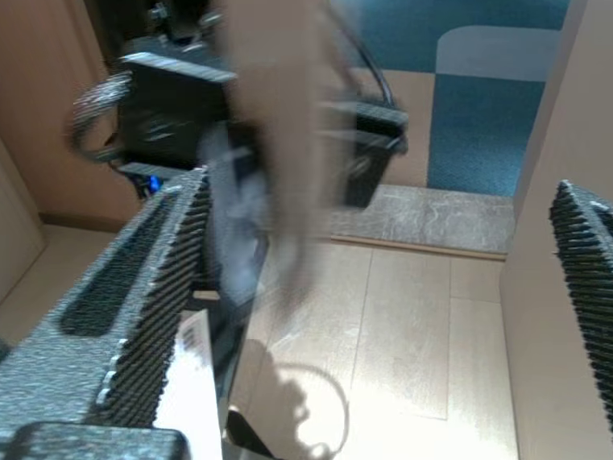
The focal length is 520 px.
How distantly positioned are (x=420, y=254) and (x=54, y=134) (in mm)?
937

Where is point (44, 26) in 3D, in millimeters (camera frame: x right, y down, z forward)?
(-529, -413, 1061)

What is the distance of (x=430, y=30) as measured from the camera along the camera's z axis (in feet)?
7.23

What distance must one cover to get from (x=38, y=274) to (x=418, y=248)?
1.00 m

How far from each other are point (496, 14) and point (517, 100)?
0.73 m

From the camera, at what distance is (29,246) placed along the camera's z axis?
1376mm

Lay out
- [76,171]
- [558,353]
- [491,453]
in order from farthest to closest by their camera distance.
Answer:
[76,171], [491,453], [558,353]

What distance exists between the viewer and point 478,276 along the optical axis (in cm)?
127.2

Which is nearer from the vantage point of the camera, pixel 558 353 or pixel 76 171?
pixel 558 353

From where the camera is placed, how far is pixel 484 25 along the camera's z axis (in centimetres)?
220.1

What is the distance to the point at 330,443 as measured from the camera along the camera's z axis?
100.9 cm

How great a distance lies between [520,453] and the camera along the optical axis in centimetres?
95.1

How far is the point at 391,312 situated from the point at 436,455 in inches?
13.25

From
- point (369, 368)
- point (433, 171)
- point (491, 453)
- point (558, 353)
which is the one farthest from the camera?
point (433, 171)

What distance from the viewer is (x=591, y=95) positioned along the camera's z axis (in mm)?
729

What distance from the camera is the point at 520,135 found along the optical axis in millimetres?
1629

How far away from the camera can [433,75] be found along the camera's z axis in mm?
1934

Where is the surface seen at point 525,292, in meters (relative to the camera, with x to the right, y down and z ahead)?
(0.436, 0.124, 1.012)

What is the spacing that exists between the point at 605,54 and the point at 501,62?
54.56 inches

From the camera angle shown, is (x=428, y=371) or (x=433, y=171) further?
(x=433, y=171)

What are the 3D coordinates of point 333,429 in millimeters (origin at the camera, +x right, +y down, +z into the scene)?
(53, 394, 1027)

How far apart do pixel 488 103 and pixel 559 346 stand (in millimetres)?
1194

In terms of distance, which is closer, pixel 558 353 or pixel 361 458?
pixel 558 353
